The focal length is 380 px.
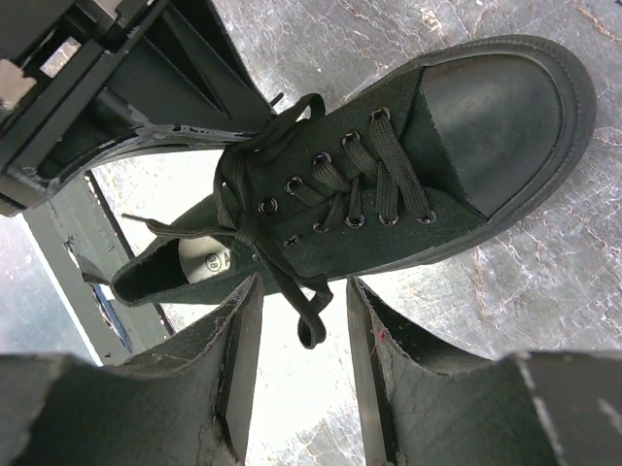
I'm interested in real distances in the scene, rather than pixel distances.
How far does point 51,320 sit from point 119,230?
0.574 feet

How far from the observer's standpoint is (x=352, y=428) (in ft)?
0.869

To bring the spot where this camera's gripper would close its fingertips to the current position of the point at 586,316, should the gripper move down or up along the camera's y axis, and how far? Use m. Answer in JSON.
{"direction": "down", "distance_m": 0.019}

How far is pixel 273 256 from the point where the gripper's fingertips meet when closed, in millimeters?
27

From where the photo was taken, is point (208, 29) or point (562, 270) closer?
point (208, 29)

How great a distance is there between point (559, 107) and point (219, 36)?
0.432 ft

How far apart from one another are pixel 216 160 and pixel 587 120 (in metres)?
0.205

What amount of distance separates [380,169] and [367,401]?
0.313ft

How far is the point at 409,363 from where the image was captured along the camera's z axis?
68 millimetres

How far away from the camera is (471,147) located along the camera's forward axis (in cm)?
14.3

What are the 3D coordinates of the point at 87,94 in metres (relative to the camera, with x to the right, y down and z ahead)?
(-0.063, -0.040, 0.107)

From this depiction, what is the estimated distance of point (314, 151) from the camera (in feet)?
0.578

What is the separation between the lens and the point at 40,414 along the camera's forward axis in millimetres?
32

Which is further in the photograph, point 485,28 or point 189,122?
point 485,28

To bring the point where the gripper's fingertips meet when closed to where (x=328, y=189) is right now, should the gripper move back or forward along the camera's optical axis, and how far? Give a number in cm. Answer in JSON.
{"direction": "forward", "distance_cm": 2.4}

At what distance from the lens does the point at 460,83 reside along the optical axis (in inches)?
5.53

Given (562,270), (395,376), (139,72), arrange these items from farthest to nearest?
(562,270), (139,72), (395,376)

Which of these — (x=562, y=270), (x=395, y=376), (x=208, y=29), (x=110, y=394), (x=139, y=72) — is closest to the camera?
(x=110, y=394)

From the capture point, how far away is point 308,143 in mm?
178

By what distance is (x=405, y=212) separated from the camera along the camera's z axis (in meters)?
0.169

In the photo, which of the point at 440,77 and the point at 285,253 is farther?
the point at 285,253

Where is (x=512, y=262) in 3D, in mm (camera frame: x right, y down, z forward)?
(103, 15, 191)

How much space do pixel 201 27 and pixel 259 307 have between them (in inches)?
4.49

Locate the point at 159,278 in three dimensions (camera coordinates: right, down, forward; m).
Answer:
(-0.093, 0.028, 0.237)

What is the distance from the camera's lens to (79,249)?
0.350 m

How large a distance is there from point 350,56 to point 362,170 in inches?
2.99

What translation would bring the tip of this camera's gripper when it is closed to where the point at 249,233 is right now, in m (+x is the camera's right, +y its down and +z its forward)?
(-0.024, -0.021, 0.016)
